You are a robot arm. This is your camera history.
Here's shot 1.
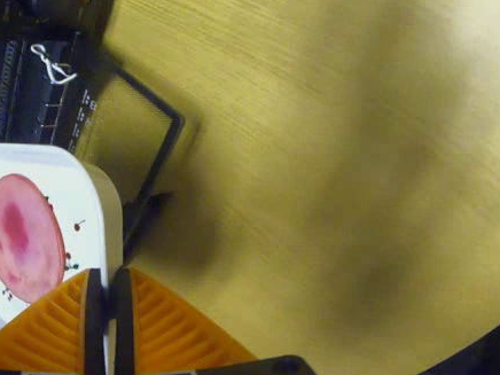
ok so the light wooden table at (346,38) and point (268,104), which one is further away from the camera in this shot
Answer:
point (268,104)
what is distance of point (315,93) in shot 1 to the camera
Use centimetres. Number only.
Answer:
24.4
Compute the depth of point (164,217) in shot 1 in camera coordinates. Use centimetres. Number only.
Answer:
34.2
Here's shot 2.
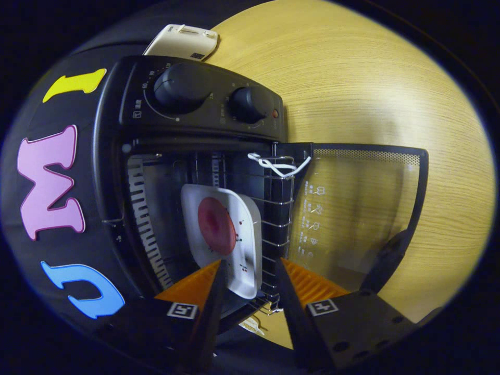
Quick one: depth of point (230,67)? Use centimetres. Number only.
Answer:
22.6
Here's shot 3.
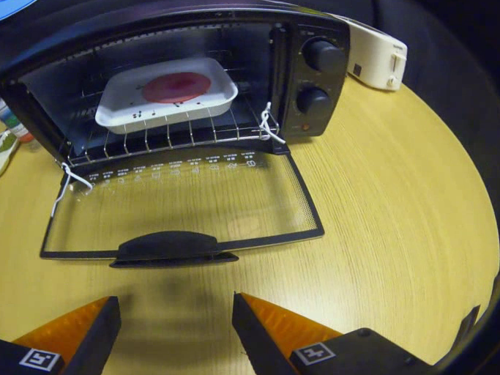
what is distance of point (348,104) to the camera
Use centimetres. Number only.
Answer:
38.6
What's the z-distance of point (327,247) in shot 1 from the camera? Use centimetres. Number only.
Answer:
28.6
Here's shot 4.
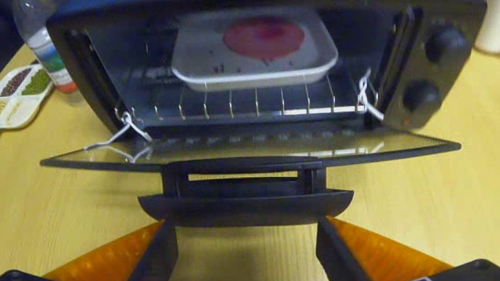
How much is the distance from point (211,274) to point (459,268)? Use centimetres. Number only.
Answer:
21.3
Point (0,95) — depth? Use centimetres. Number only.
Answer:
40.8
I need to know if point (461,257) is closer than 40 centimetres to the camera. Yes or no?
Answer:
Yes.
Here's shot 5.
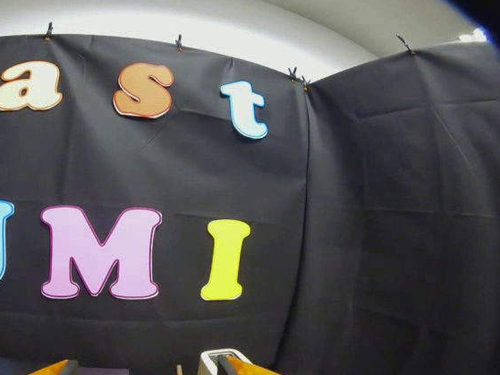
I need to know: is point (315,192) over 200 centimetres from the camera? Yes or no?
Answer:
No.
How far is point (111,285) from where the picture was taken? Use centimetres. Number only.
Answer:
71.6
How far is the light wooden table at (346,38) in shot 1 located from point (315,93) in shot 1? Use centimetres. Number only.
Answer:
4.8
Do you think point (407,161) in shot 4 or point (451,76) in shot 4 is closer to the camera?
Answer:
point (451,76) in shot 4
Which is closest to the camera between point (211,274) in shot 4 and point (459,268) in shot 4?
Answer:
point (459,268) in shot 4
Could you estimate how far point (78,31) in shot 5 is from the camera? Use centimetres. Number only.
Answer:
77.6
